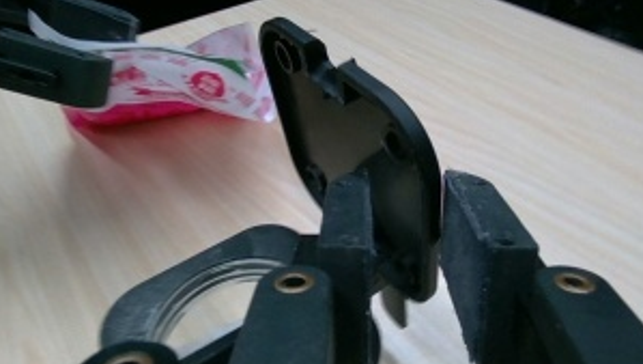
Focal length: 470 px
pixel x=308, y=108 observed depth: 147 millimeters
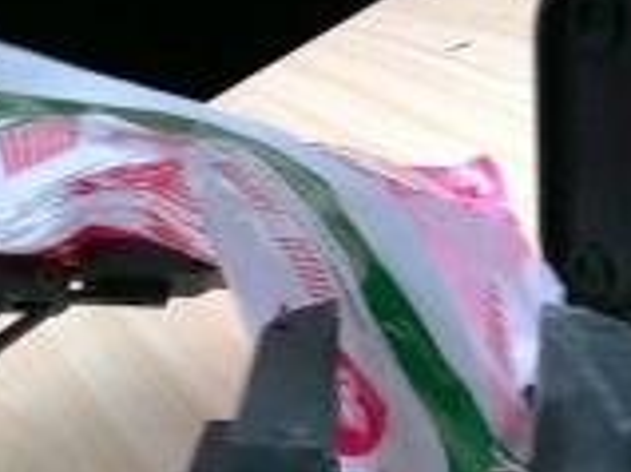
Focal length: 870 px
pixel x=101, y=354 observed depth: 377 millimeters
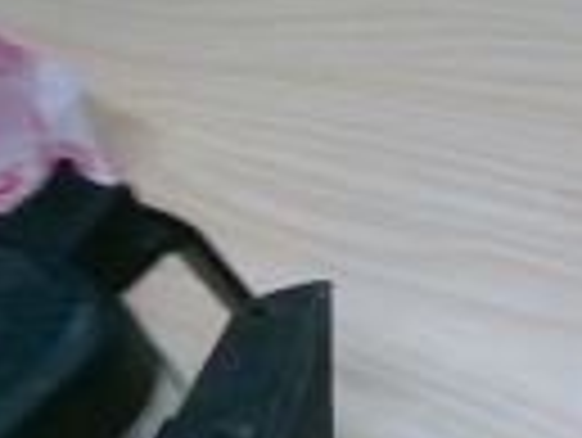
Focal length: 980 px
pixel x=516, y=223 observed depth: 278 millimeters
